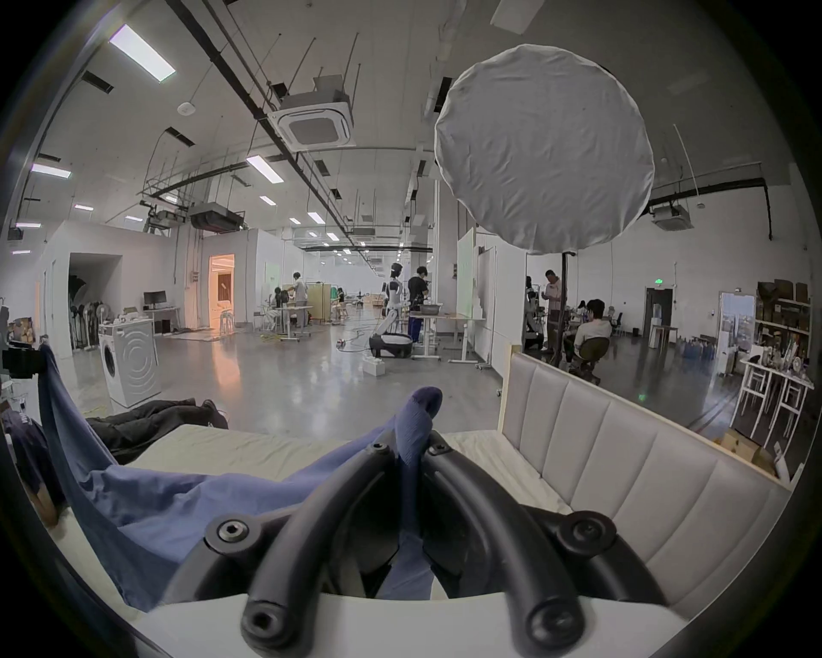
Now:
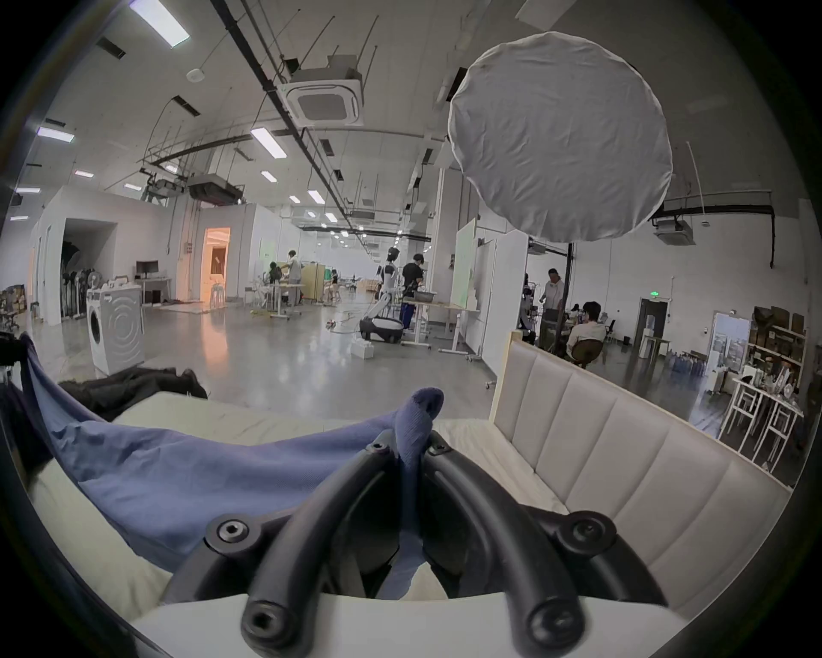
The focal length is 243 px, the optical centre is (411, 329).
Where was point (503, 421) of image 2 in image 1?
[510, 431]
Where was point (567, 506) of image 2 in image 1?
[572, 508]
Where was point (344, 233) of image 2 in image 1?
[347, 250]
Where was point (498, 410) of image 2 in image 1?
[505, 420]
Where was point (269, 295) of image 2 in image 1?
[277, 319]
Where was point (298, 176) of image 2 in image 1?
[296, 198]
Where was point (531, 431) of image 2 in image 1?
[534, 438]
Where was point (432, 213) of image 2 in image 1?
[431, 224]
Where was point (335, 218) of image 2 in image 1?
[337, 236]
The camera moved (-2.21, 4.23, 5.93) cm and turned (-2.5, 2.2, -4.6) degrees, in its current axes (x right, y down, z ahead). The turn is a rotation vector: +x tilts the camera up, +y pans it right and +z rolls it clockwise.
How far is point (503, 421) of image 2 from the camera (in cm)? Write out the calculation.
Same point in image 1: (510, 431)
Lens distortion: too large to triangulate
Depth ≈ 83.0 cm
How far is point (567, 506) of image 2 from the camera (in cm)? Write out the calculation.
Same point in image 1: (572, 508)
Lens distortion: too large to triangulate
Depth ≈ 44.1 cm
